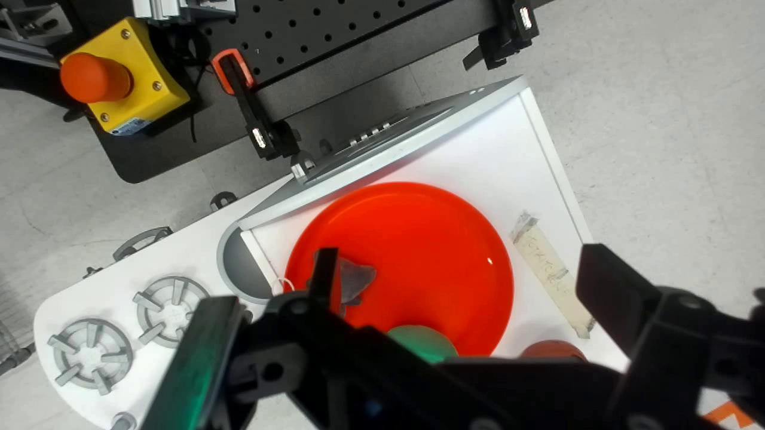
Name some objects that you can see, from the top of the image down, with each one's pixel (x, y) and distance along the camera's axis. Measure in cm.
reddish brown round object: [86, 77]; 33.8 cm
red plate: [440, 266]; 35.8 cm
gray plastic piece: [184, 292]; 75.4 cm
reddish brown round object: [545, 349]; 37.0 cm
gray plastic piece: [90, 353]; 76.8 cm

